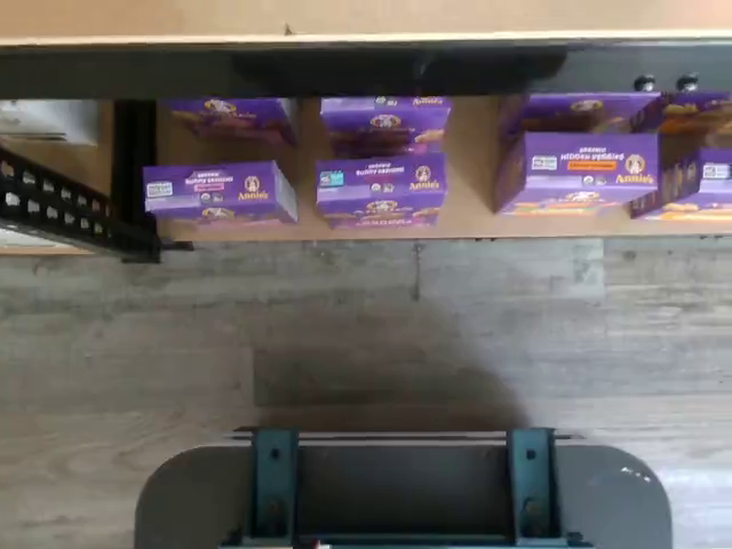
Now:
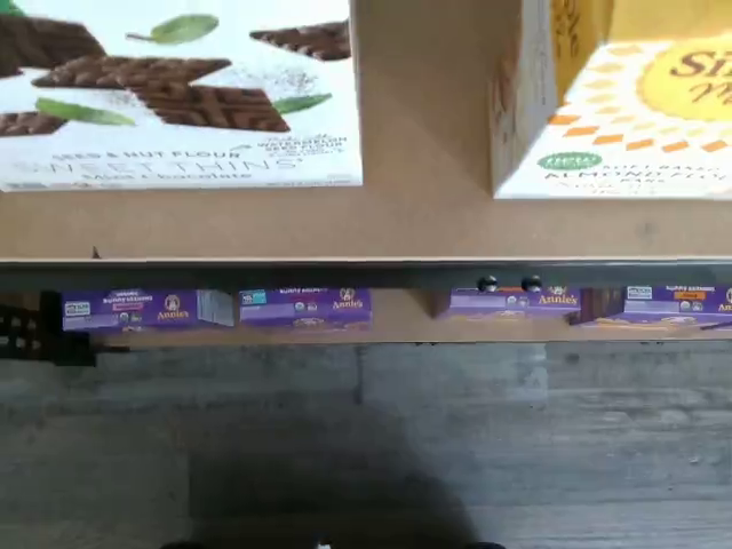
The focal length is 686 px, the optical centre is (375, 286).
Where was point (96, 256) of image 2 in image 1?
[289, 34]
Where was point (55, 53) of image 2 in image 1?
out of view
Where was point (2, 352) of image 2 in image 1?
[84, 234]
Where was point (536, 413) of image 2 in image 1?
[592, 309]
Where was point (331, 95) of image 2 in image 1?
out of view
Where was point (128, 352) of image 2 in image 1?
[192, 250]
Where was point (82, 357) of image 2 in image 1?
[149, 251]
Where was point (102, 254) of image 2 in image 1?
[294, 30]
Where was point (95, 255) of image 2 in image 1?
[286, 32]
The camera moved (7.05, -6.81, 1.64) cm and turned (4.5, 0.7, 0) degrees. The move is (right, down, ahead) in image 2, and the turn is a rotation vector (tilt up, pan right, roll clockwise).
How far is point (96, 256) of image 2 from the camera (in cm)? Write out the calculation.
Match in image 1: (289, 34)
Lens distortion: small
Corrected for the turn = (289, 34) rotated by (-4.5, -0.7, 0) degrees = (283, 93)
Shift in x = 283 - 96 = 187 px
Pixels from centre = 283 - 375 = -92 px
Depth = (focal length * move right - pixels from centre * move ahead) / shift = (686 * 7.05 - (-92) * 1.64) / 187 = (4836.3 - (-150.88)) / 187 = 4987.18 / 187 = 26.7 cm
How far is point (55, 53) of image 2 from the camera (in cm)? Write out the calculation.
Match in image 1: out of view, so can't triangulate
Depth ~ 15.3 cm
